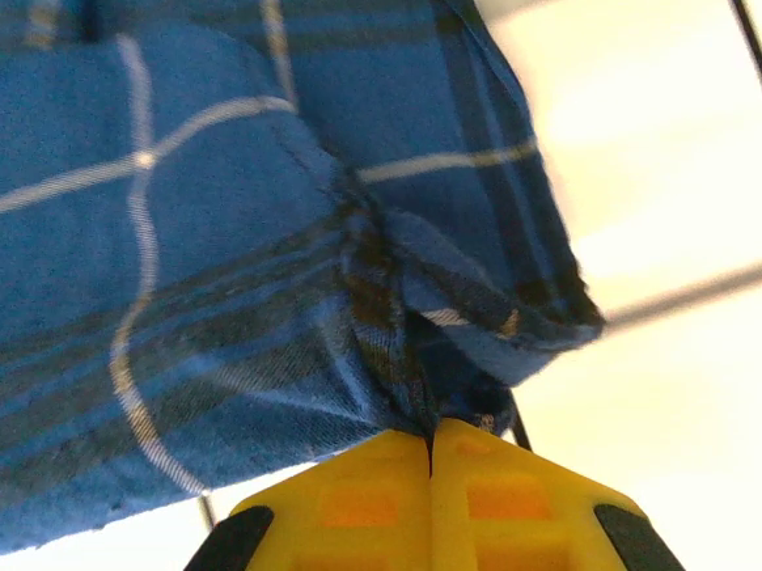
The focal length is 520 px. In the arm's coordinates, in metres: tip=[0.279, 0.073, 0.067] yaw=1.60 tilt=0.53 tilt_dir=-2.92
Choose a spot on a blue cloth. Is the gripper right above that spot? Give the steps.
Blue cloth: at (283, 240)
Where the gripper would land: (446, 404)
Error right in the image ≈ -0.045 m
Error up in the image ≈ 0.044 m
Image right, in the arm's axes = (cos(yaw), sin(yaw)) = (cos(1.60), sin(1.60)) = (-0.029, 1.000)
Image up, in the arm's axes = (-sin(yaw), cos(yaw)) = (-1.000, -0.029)
Move = error right × image right + error up × image up = -0.045 × (-0.029, 1.000) + 0.044 × (-1.000, -0.029) = (-0.043, -0.046) m
Goal = tip + move = (0.279, 0.073) + (-0.043, -0.046) = (0.236, 0.027) m
Distance to move = √((-0.043)² + (-0.046)²) = 0.063 m
Lined up (within 0.02 m)? 0.063 ≥ 0.02, so no
